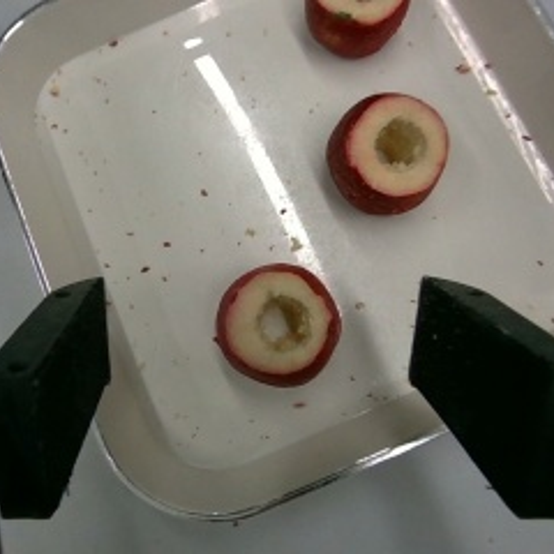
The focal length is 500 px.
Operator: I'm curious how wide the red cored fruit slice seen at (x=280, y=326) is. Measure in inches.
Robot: Close to 1.1 in.
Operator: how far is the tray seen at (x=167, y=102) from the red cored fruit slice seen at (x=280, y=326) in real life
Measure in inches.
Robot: Straight line: 3.0 in.
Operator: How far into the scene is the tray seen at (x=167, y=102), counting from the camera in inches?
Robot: Its depth is about 6.1 in.
